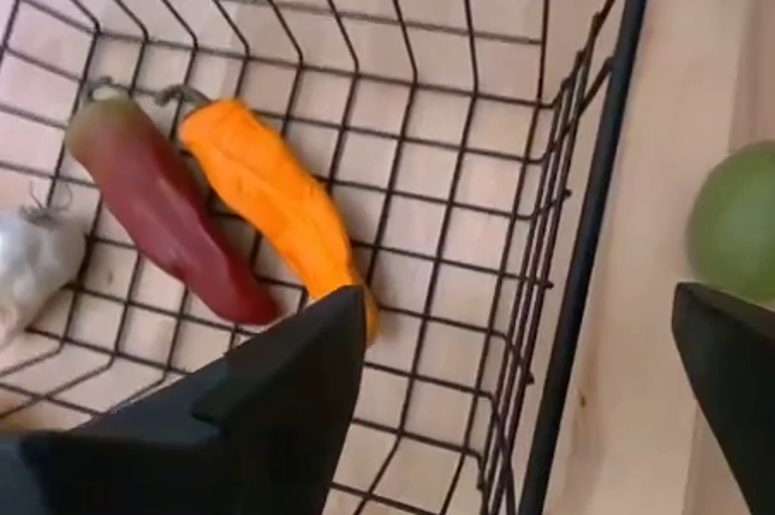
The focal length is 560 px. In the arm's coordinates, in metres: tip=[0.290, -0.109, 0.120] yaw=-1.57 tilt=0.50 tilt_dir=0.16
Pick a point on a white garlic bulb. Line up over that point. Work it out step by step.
White garlic bulb: at (6, 263)
Spot straight below the gripper: (516, 309)
Offset right in the image ≈ -0.210 m
Offset up in the image ≈ 0.019 m
Image right, in the arm's axes = (cos(yaw), sin(yaw)) = (cos(-1.57), sin(-1.57)) = (0.001, -1.000)
Image up, in the arm's axes = (-sin(yaw), cos(yaw)) = (1.000, 0.001)
Move = offset right · image right + offset up · image up = -0.210 · (0.001, -1.000) + 0.019 · (1.000, 0.001) = (0.019, 0.210) m
Target = tip + move = (0.290, -0.109) + (0.019, 0.210) = (0.309, 0.101) m
Length of the move = √(0.019² + 0.210²) = 0.211 m
Lined up before the move (within 0.02 m)? 0.211 ≥ 0.02, so no
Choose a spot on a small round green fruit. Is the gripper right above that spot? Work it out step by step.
Small round green fruit: at (760, 222)
Spot straight below the gripper: (516, 309)
Offset right in the image ≈ 0.083 m
Offset up in the image ≈ 0.029 m
Image right, in the arm's axes = (cos(yaw), sin(yaw)) = (cos(-1.57), sin(-1.57)) = (0.001, -1.000)
Image up, in the arm's axes = (-sin(yaw), cos(yaw)) = (1.000, 0.001)
Move = offset right · image right + offset up · image up = 0.083 · (0.001, -1.000) + 0.029 · (1.000, 0.001) = (0.029, -0.083) m
Target = tip + move = (0.290, -0.109) + (0.029, -0.083) = (0.319, -0.192) m
Length of the move = √(0.029² + (-0.083)²) = 0.088 m
Lined up (within 0.02 m)? 0.088 ≥ 0.02, so no
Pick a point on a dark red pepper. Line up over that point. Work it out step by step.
Dark red pepper: at (164, 206)
Spot straight below the gripper: (516, 309)
Offset right in the image ≈ -0.146 m
Offset up in the image ≈ 0.042 m
Image right, in the arm's axes = (cos(yaw), sin(yaw)) = (cos(-1.57), sin(-1.57)) = (0.001, -1.000)
Image up, in the arm's axes = (-sin(yaw), cos(yaw)) = (1.000, 0.001)
Move = offset right · image right + offset up · image up = -0.146 · (0.001, -1.000) + 0.042 · (1.000, 0.001) = (0.042, 0.146) m
Target = tip + move = (0.290, -0.109) + (0.042, 0.146) = (0.332, 0.037) m
Length of the move = √(0.042² + 0.146²) = 0.152 m
Lined up before the move (within 0.02 m)? 0.152 ≥ 0.02, so no
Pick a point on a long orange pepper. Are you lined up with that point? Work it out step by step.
Long orange pepper: at (270, 193)
Spot straight below the gripper: (516, 309)
Offset right in the image ≈ -0.099 m
Offset up in the image ≈ 0.047 m
Image right, in the arm's axes = (cos(yaw), sin(yaw)) = (cos(-1.57), sin(-1.57)) = (0.001, -1.000)
Image up, in the arm's axes = (-sin(yaw), cos(yaw)) = (1.000, 0.001)
Move = offset right · image right + offset up · image up = -0.099 · (0.001, -1.000) + 0.047 · (1.000, 0.001) = (0.047, 0.099) m
Target = tip + move = (0.290, -0.109) + (0.047, 0.099) = (0.337, -0.010) m
Length of the move = √(0.047² + 0.099²) = 0.110 m
Lined up (within 0.02 m)? 0.110 ≥ 0.02, so no
